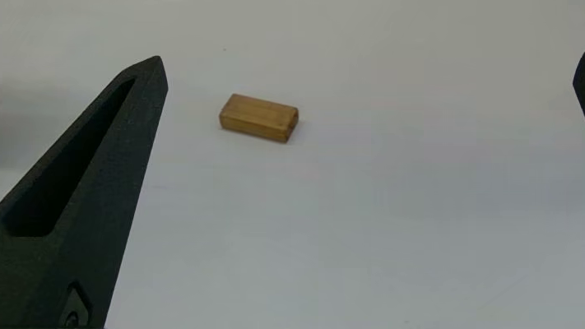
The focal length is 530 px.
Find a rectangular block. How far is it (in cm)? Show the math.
Location: (262, 118)
Edge pixels: (222, 109), (294, 126)
Size in pixels = sqrt((294 - 222)^2 + (126 - 109)^2) = 74 px
Actual size: about 5.8 cm
Distance = focal length * actual size / size in pixels = 530 * 5.8 / 74 = 41.5 cm
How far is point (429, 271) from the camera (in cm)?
31.4
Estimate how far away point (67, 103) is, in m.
0.439
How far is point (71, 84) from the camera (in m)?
0.459
